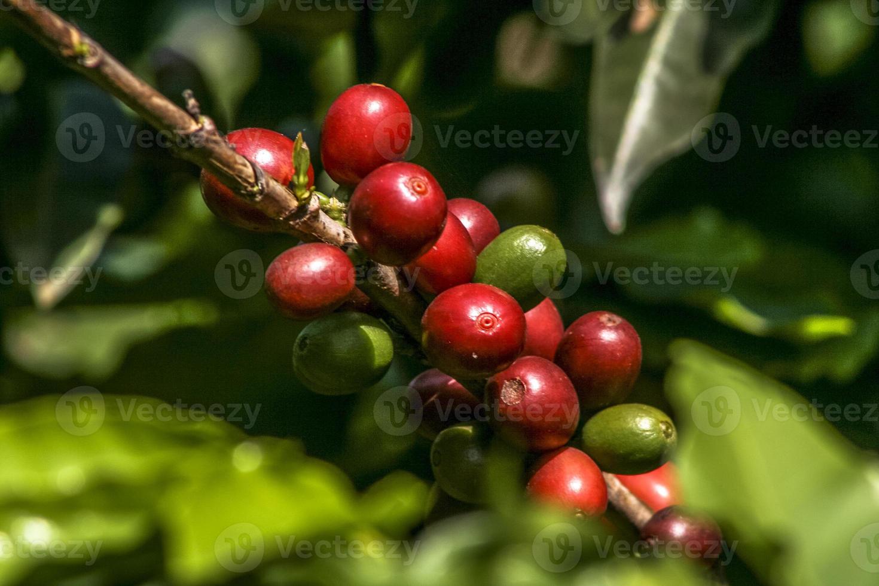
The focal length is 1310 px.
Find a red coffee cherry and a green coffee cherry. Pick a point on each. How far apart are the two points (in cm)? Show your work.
Red coffee cherry: pixel (267, 160), depth ≈ 17.9 cm
Green coffee cherry: pixel (342, 353), depth ≈ 17.9 cm
Difference in the image plane ≈ 2.8 cm
Depth difference = 17.9 - 17.9 = 0.0 cm
Distance = √(difference in the image plane² + depth difference²) = √(2.8² + 0.0²) = 2.8 cm
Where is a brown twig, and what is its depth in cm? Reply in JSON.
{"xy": [626, 501], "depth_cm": 19.8}
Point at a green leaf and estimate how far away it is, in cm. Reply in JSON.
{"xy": [655, 97], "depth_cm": 21.0}
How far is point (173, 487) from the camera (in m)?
0.182
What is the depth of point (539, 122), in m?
0.254
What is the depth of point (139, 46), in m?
0.256
